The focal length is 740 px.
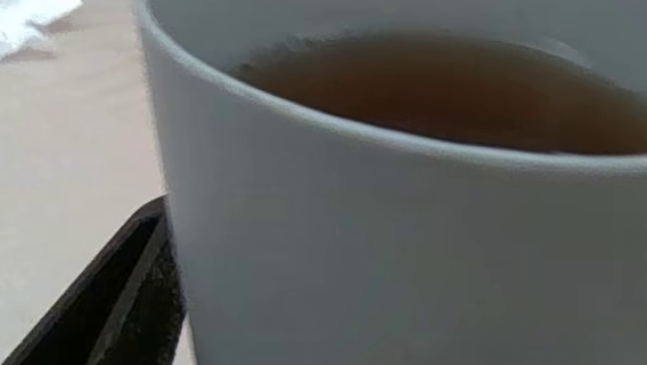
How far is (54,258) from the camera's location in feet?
0.79

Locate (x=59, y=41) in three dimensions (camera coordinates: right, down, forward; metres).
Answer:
(-0.126, -0.067, 0.381)

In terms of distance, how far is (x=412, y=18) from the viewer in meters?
0.13

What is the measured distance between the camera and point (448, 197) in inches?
2.53

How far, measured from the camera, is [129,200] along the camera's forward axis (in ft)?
0.89

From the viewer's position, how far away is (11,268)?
237 mm

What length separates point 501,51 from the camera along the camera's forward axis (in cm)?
13.1

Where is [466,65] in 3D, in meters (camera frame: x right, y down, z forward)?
(0.025, -0.020, 0.131)

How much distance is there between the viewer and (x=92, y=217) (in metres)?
0.26

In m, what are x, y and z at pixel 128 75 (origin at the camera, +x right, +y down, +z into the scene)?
(-0.088, -0.048, 0.356)

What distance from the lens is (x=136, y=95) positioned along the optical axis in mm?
339

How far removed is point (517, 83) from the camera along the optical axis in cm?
13.0
